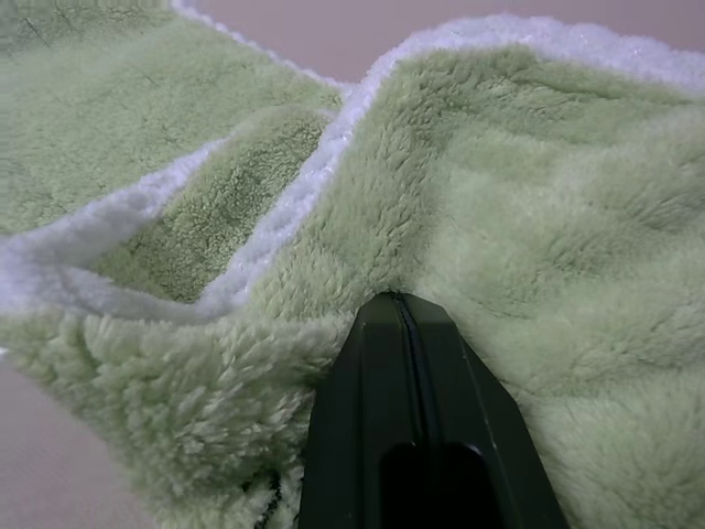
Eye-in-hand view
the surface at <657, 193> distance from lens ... 83 mm
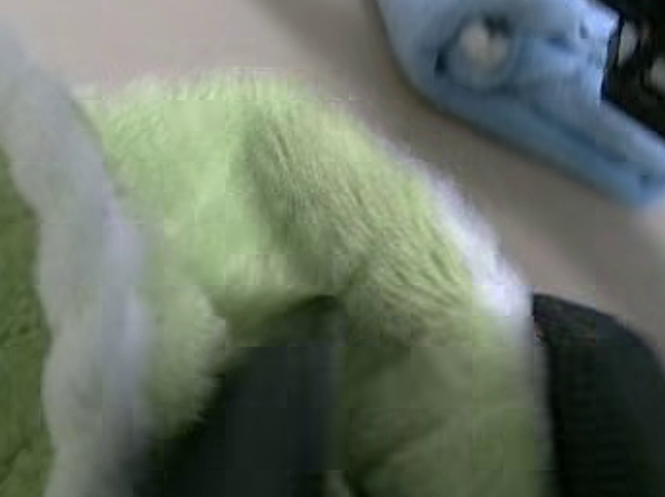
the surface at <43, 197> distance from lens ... 70 mm
